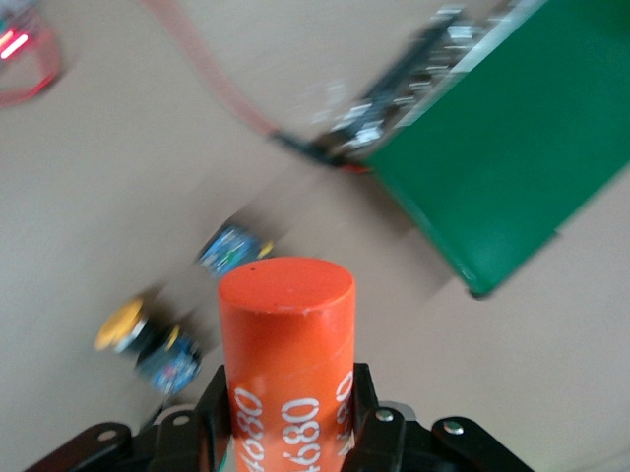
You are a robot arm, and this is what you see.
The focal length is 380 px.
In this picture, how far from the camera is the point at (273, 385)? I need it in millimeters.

117 mm

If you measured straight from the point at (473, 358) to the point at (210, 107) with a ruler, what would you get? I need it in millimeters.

360 mm

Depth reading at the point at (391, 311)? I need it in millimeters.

367 mm

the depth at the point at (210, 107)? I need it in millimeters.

276 mm

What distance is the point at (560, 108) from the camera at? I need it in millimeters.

258 mm

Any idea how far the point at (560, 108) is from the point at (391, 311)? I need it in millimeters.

214 mm

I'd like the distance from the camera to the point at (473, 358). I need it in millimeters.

410 mm

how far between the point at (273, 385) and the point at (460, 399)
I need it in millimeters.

379 mm

